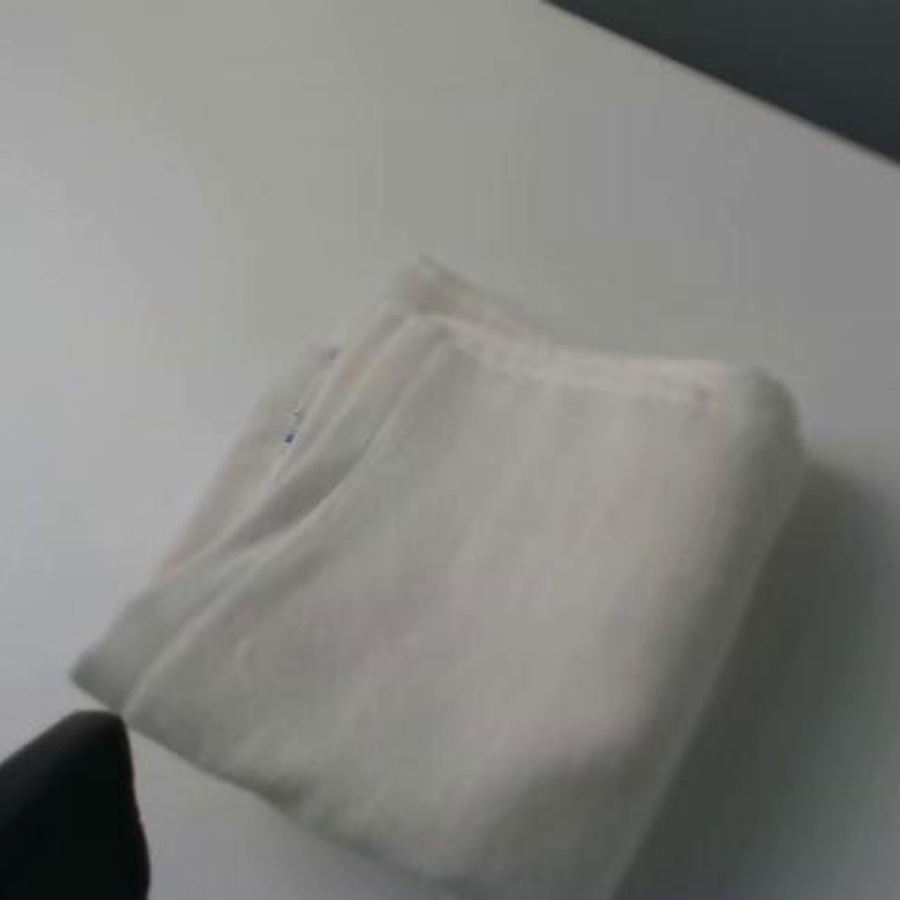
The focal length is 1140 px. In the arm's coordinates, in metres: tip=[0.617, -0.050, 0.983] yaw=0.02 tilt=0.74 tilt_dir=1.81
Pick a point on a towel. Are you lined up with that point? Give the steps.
Towel: at (484, 640)
Where the gripper would land if it went straight down: (683, 802)
Gap right in the picture ≈ -0.055 m
Gap up in the picture ≈ 0.046 m
Picture right, in the arm's axes = (cos(yaw), sin(yaw)) = (cos(0.02), sin(0.02)) = (1.000, 0.020)
Picture up, in the arm's axes = (-sin(yaw), cos(yaw)) = (-0.020, 1.000)
Move = gap right × picture right + gap up × picture up = -0.055 × (1.000, 0.020) + 0.046 × (-0.020, 1.000) = (-0.056, 0.045) m
Target = tip + move = (0.617, -0.050) + (-0.056, 0.045) = (0.561, -0.005) m
Distance to move = √((-0.056)² + 0.045²) = 0.072 m
Lined up (within 0.02 m)? 0.072 ≥ 0.02, so no
